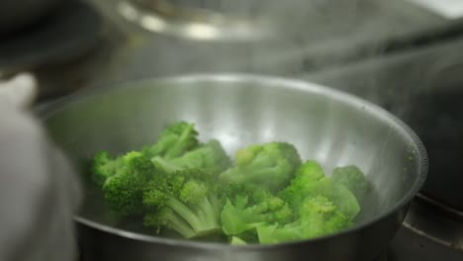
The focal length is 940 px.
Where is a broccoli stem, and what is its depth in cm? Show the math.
Position in the image: (197, 217)
Edges: (167, 201), (220, 227)
Span in the image = sqrt((220 - 167)^2 + (227 - 201)^2) = 59 px
Physical span: about 3.3 cm
Depth = focal length * physical span / span in the image = 940 * 3.3 / 59 = 52.6 cm
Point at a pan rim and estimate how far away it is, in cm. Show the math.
Position in the image: (261, 81)
Edges: (36, 111), (427, 158)
Span in the image = sqrt((427 - 36)^2 + (158 - 111)^2) = 394 px
Physical span: about 25.4 cm
Depth = focal length * physical span / span in the image = 940 * 25.4 / 394 = 60.6 cm
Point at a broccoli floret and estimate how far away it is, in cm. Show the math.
Position in the image: (306, 222)
Edges: (258, 237), (341, 213)
Span in the image = sqrt((341 - 258)^2 + (237 - 213)^2) = 86 px
Physical span: about 4.8 cm
Depth = focal length * physical span / span in the image = 940 * 4.8 / 86 = 52.5 cm
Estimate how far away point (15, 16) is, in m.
0.796
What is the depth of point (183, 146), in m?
0.604
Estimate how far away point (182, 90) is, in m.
0.642
